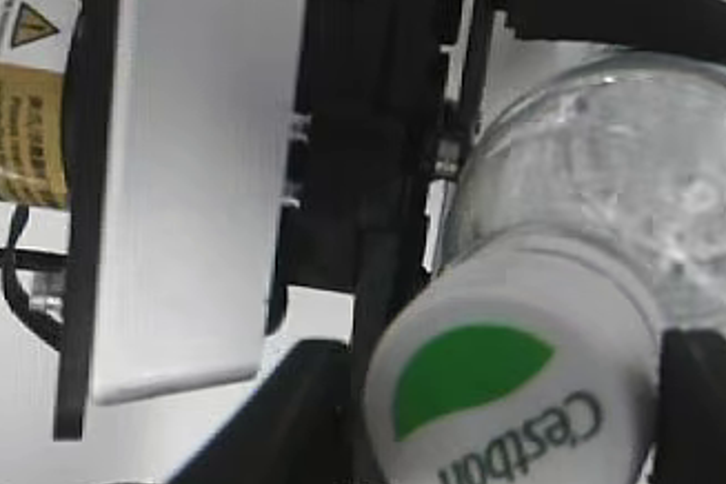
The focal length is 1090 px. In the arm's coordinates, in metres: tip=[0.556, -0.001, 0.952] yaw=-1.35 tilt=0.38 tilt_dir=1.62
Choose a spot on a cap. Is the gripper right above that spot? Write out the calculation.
Cap: at (511, 402)
Spot straight below the gripper: (512, 406)
Offset right in the image: about 0.000 m
Offset up in the image: about 0.000 m
Image right, in the arm's axes = (cos(yaw), sin(yaw)) = (cos(-1.35), sin(-1.35)) = (0.219, -0.976)
Image up, in the arm's axes = (-sin(yaw), cos(yaw)) = (0.976, 0.219)
Move = offset right * image right + offset up * image up = 0.000 * (0.219, -0.976) + 0.000 * (0.976, 0.219) = (0.000, 0.000) m
Goal = tip + move = (0.556, -0.001) + (0.000, 0.000) = (0.556, -0.001) m
Distance to move = sqrt(0.000^2 + 0.000^2) = 0.000 m
Lined up (within 0.02 m)? 0.000 < 0.02, so yes
